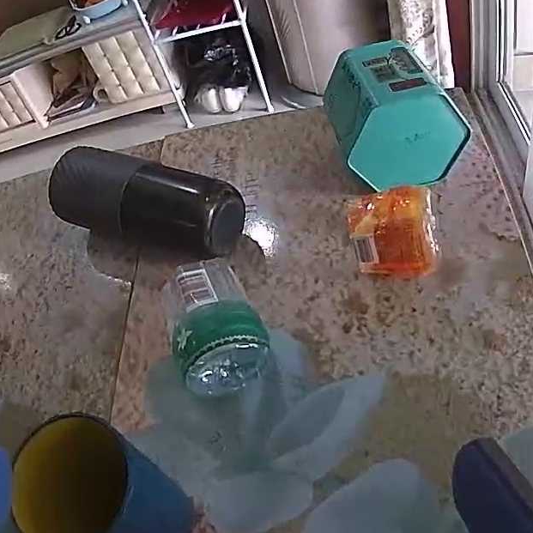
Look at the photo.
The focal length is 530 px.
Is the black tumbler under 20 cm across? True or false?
true
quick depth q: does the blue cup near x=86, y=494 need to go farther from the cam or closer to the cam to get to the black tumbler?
farther
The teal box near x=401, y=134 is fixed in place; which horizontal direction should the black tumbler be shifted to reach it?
right
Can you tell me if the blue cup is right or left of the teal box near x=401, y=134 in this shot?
left
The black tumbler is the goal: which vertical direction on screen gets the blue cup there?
up
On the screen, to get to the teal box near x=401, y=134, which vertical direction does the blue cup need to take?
up
